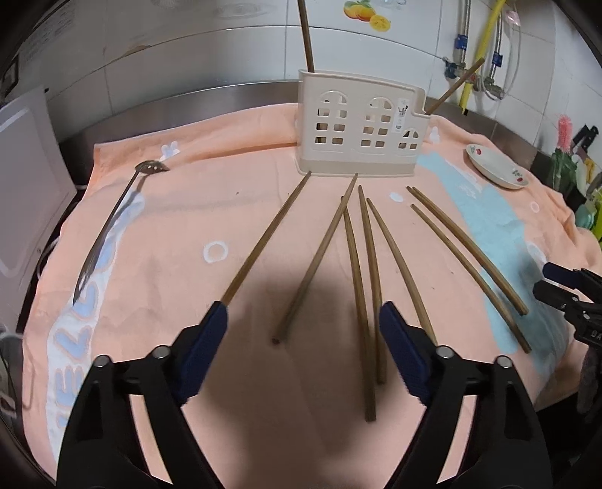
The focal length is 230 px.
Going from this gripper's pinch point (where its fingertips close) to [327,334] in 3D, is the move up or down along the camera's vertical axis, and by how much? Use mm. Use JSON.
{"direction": "down", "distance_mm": 34}

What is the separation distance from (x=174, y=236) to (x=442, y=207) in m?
0.344

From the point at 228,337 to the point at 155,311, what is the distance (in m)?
0.070

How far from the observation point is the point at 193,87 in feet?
0.976

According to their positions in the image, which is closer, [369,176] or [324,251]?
[324,251]

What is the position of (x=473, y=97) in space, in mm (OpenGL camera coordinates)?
(461, 393, -403)

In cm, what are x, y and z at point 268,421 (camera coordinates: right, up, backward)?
(-2.2, -11.6, -11.6)

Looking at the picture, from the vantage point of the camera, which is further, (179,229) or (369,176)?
(369,176)

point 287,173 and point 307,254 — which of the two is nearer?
point 307,254

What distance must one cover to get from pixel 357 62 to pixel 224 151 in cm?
29.9

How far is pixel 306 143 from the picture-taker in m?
0.282

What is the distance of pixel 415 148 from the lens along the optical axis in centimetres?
30.3

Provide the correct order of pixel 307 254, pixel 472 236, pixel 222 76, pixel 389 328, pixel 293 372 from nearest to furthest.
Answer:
pixel 389 328 → pixel 293 372 → pixel 307 254 → pixel 472 236 → pixel 222 76

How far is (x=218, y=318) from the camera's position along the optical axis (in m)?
0.095

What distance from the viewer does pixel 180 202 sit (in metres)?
0.255

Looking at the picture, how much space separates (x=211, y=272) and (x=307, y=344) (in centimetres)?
10.5

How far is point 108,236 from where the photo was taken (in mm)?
199

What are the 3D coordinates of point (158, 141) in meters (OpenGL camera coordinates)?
(-0.251, 0.175, -0.316)

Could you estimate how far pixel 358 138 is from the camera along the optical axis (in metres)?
0.277

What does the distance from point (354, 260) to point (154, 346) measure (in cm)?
18.9

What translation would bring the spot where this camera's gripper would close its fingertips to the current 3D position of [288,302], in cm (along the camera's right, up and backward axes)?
(-1.2, -1.3, -4.9)

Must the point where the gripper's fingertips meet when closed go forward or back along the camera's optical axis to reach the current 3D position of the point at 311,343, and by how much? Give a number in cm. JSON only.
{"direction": "forward", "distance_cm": 2.7}

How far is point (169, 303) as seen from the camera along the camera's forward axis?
168mm

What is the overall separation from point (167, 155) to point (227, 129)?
118 mm

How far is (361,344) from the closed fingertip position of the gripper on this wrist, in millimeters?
65

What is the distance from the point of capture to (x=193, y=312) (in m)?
0.167

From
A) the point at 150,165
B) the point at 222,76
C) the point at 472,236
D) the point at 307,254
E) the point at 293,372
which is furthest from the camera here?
the point at 222,76
